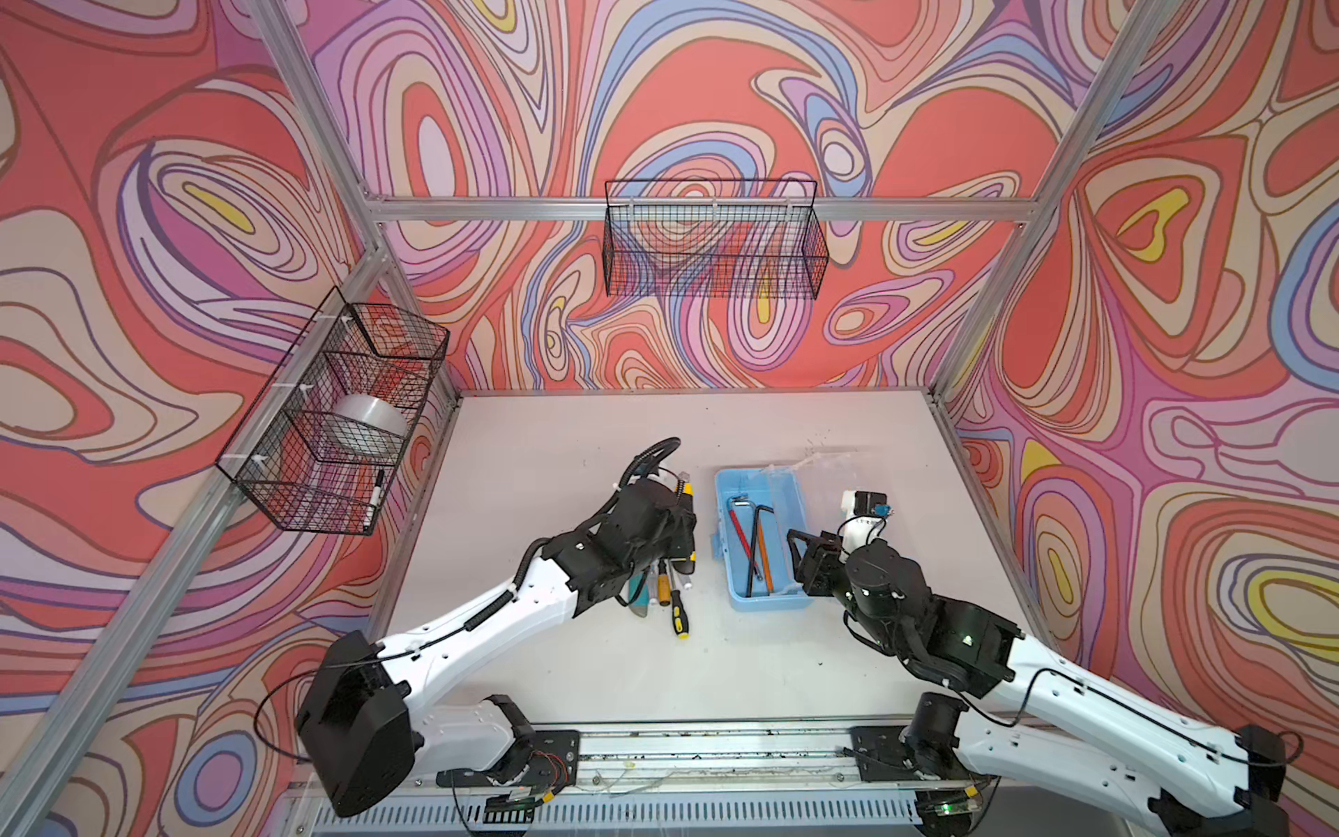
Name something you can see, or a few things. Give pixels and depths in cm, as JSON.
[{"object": "grey tape roll", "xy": [370, 427], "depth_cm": 70.9}]
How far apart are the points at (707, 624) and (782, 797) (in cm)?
26.3
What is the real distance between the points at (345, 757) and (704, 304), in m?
0.95
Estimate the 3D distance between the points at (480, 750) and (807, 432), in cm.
85.7
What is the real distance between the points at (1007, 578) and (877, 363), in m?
0.55
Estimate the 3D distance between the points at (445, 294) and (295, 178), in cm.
32.7
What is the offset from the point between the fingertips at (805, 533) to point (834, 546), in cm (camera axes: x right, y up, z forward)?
1.3, 0.0, -9.1
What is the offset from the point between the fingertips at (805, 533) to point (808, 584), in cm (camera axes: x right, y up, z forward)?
-2.1, -4.7, -9.6
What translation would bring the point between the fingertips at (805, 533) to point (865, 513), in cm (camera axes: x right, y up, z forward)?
4.2, 4.6, -11.8
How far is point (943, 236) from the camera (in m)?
0.99
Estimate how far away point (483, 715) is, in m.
0.61
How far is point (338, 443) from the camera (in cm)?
74.3
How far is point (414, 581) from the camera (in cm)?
94.6
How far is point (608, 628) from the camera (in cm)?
87.9
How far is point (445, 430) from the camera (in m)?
1.22
